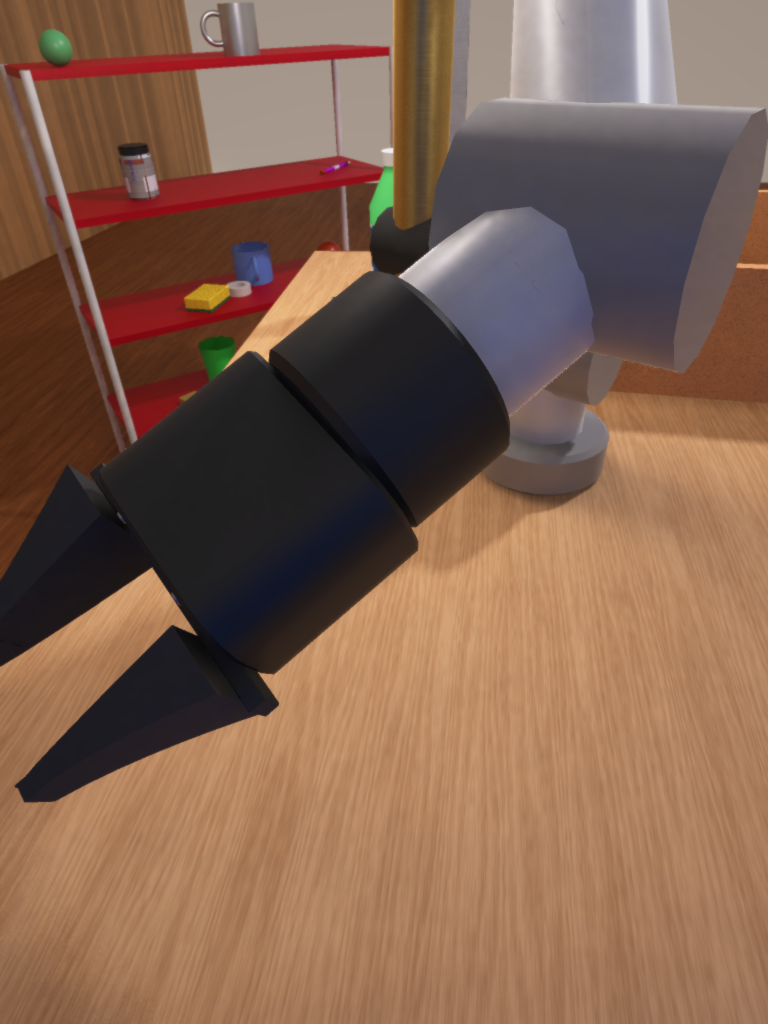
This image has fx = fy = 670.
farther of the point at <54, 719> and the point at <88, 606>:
The point at <54, 719>
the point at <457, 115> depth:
260.9 centimetres
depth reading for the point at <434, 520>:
48.7 centimetres
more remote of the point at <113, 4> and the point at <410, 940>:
The point at <113, 4>
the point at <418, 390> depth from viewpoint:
18.5 centimetres
